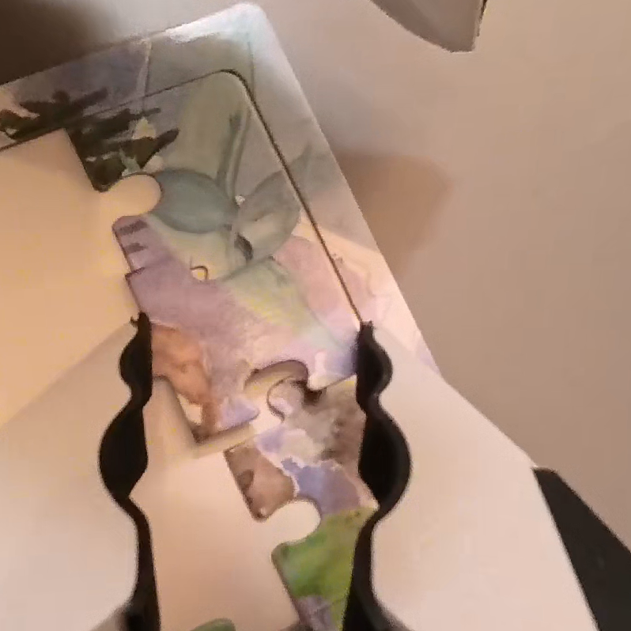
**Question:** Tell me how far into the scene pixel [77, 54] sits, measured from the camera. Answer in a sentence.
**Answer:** I'd estimate 16.7 centimeters.

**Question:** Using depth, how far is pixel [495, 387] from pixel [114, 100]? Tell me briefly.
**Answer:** About 12.5 centimeters apart.

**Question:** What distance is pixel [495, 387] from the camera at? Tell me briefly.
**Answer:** Close to 17.5 centimeters.

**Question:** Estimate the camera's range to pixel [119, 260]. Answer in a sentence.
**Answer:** The camera is 15.8 centimeters from pixel [119, 260].

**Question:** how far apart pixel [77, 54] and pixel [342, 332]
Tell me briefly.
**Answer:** 9.9 centimeters or so.

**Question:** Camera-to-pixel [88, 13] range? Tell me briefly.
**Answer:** Close to 17.0 centimeters.

